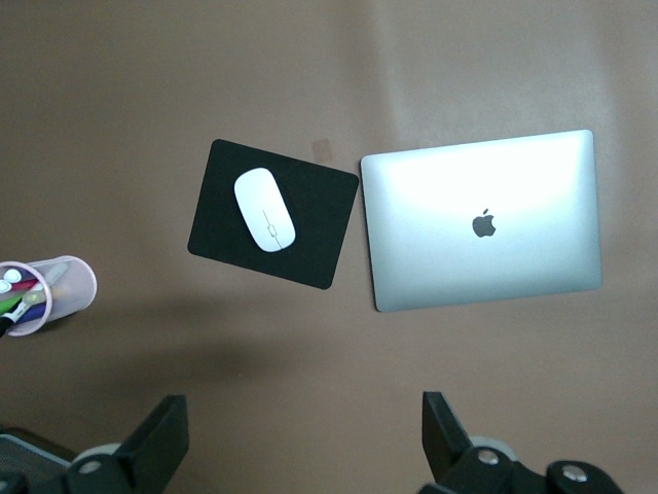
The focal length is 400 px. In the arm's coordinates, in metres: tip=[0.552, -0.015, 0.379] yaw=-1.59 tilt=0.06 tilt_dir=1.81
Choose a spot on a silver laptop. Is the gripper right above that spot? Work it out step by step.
Silver laptop: at (478, 221)
Going straight down, the gripper lands at: (340, 268)
Error right in the image ≈ 0.183 m
Error up in the image ≈ 0.061 m
Image right, in the arm's axes = (cos(yaw), sin(yaw)) = (cos(-1.59), sin(-1.59)) = (-0.019, -1.000)
Image up, in the arm's axes = (-sin(yaw), cos(yaw)) = (1.000, -0.019)
Move = error right · image right + error up · image up = 0.183 · (-0.019, -1.000) + 0.061 · (1.000, -0.019) = (0.058, -0.184) m
New position = tip + move = (0.552, -0.015) + (0.058, -0.184) = (0.610, -0.199) m
Distance to move = √(0.058² + (-0.184)²) = 0.193 m
Lined up (within 0.02 m)? 0.193 ≥ 0.02, so no
